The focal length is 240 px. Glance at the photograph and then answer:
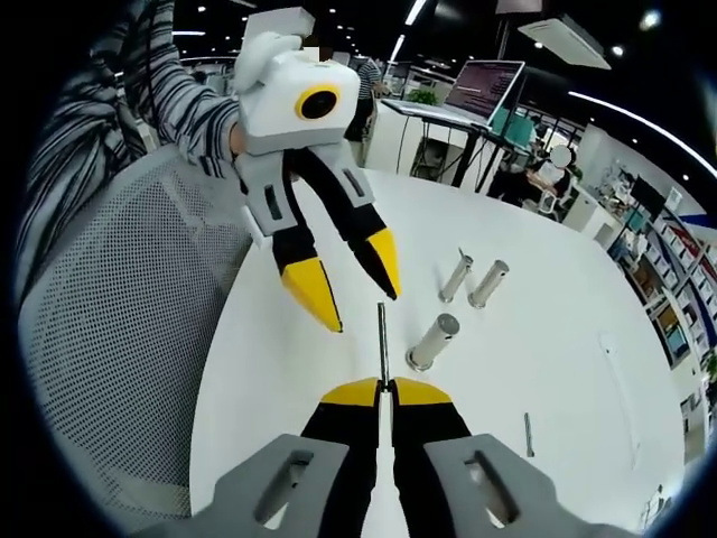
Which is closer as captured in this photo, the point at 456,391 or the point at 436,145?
the point at 456,391

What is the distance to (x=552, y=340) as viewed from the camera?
0.254 m

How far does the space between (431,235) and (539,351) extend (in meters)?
0.236

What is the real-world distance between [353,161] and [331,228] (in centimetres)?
16.7

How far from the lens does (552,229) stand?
22.08 inches

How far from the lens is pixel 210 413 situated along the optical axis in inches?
5.23

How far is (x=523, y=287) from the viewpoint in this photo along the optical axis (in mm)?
322

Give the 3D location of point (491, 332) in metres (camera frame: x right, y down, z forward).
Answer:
(0.140, 0.069, 0.248)

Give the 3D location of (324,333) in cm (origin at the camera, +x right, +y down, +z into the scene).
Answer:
(-4.4, 5.5, 21.2)

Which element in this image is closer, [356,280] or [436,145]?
[356,280]

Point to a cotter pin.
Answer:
(382, 336)

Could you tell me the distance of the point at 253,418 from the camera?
143 millimetres

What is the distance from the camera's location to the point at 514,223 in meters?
0.492

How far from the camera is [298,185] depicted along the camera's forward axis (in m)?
0.406

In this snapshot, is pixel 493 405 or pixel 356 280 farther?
pixel 356 280

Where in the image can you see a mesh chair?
(134, 336)

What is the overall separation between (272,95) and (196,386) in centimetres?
25.7

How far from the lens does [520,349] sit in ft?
0.776

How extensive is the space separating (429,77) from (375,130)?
3568mm
